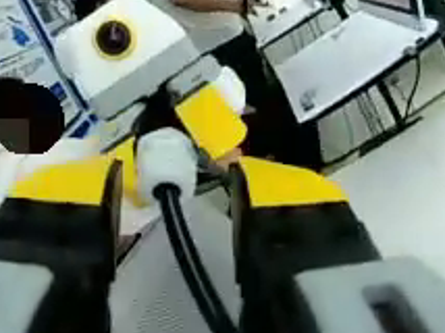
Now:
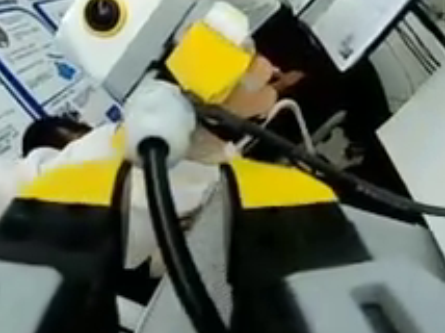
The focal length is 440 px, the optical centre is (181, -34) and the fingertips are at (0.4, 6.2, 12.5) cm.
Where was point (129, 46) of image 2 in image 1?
[130, 75]
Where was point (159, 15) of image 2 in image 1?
[165, 56]
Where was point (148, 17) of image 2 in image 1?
[155, 54]
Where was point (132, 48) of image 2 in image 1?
[131, 77]
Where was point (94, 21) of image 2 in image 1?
[104, 44]
